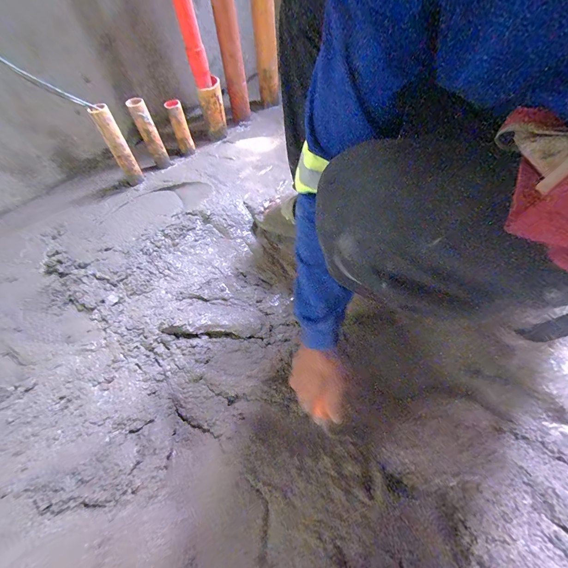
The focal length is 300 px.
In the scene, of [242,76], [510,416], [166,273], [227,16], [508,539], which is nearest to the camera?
[508,539]

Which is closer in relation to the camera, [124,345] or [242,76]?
[124,345]

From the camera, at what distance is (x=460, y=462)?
441mm

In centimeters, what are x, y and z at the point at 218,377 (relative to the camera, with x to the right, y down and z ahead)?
(-11.8, 17.0, 53.5)

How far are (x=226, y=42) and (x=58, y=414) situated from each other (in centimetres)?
99.2

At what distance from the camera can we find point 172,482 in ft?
1.412

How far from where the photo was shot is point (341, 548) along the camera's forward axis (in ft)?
1.171

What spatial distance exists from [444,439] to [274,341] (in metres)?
0.321

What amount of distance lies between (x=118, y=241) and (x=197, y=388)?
38.0 centimetres

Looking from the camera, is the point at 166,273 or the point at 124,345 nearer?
the point at 124,345

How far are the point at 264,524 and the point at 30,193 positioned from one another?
881 mm

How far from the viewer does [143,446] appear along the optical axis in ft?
1.505

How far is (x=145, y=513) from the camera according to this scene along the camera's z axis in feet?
1.314

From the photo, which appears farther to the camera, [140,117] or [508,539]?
[140,117]

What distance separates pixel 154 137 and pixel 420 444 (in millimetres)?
880

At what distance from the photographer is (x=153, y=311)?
0.583 m

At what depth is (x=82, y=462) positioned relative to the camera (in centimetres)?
43.4

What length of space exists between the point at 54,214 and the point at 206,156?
1.342 ft

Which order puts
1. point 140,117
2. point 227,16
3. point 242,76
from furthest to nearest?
point 242,76 > point 227,16 > point 140,117

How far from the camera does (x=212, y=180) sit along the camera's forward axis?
2.563 ft

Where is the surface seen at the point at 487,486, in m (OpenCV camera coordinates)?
(0.286, 0.283, 0.415)

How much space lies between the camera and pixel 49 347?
0.540 m

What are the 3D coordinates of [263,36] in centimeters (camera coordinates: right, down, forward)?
(-6.2, -74.9, 89.6)
